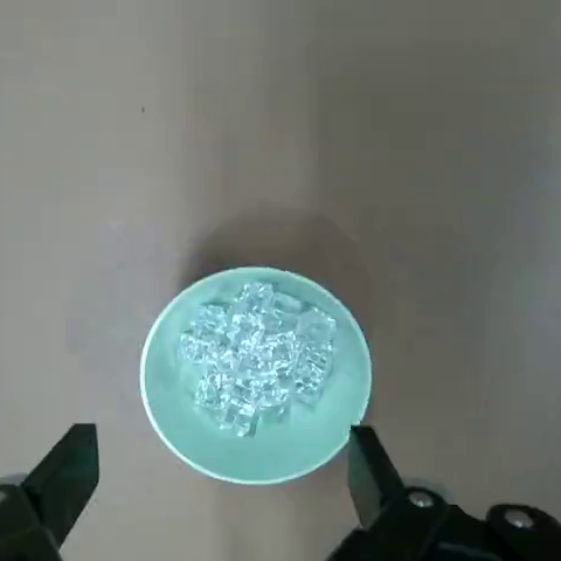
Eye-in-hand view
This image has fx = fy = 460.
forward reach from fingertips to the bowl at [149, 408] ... 107 mm
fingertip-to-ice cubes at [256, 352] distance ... 137 mm
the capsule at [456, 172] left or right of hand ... Not in view
